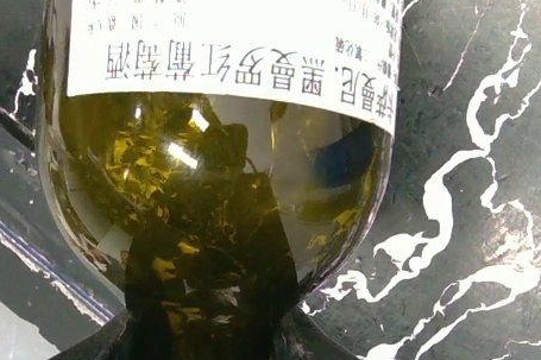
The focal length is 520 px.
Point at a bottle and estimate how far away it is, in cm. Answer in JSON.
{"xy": [222, 56], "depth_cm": 7.9}
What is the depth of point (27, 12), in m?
0.269
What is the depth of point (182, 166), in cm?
8.6
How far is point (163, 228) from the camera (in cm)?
9.2
